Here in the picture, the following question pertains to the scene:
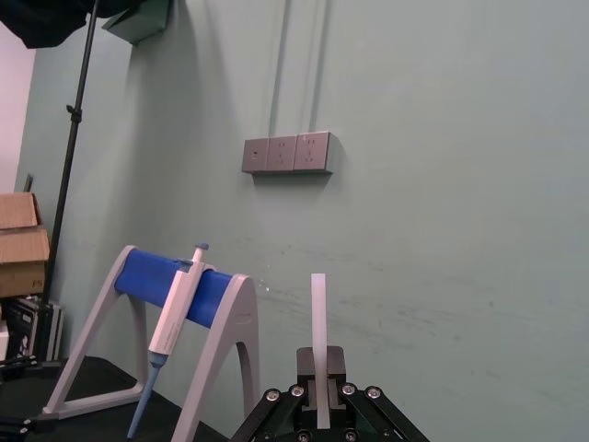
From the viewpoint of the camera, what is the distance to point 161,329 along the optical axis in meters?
0.444

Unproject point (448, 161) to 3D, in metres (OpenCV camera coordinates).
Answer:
(0.281, -0.122, 0.675)

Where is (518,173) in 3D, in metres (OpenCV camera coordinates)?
(0.369, -0.089, 0.603)

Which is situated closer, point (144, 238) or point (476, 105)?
point (476, 105)

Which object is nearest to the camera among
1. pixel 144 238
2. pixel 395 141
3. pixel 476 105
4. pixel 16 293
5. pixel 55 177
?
pixel 476 105

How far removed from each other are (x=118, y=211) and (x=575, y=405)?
57.36 inches

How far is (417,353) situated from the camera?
667mm

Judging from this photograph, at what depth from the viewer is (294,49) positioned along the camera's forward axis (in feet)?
3.102

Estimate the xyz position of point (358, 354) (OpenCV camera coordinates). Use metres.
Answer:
(0.123, 0.259, 0.737)

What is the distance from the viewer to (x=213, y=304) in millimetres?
457

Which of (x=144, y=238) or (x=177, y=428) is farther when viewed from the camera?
(x=144, y=238)

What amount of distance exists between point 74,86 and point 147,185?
40.50 inches

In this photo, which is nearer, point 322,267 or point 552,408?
point 552,408

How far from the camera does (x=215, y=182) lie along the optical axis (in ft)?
3.518

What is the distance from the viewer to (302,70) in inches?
36.27

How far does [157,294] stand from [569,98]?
70.8 centimetres

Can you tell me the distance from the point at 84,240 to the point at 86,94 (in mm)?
728

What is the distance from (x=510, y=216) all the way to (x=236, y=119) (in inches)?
29.78

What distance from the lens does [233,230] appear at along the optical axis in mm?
1004

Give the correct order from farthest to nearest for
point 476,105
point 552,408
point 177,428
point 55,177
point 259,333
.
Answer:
1. point 55,177
2. point 259,333
3. point 476,105
4. point 552,408
5. point 177,428

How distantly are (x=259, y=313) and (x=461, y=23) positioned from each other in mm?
766

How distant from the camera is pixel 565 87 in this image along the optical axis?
0.578 m

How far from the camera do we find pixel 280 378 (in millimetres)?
847
